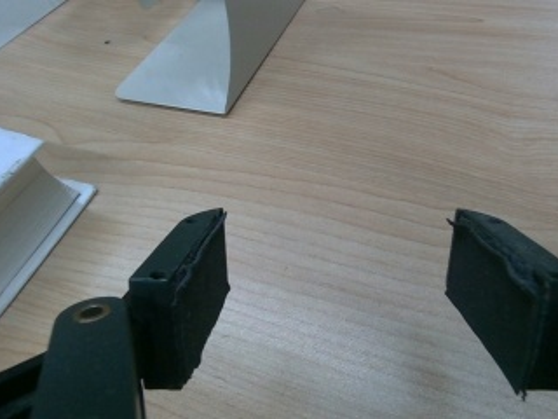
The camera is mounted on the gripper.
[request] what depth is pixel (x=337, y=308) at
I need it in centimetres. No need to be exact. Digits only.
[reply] 14
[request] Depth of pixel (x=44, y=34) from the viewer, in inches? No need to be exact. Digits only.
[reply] 12
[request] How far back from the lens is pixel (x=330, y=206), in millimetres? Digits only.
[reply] 170
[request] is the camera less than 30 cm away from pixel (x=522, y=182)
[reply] Yep
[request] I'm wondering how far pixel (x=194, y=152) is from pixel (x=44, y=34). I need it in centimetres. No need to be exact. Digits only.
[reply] 21
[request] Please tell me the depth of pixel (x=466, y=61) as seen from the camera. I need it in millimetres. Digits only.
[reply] 209
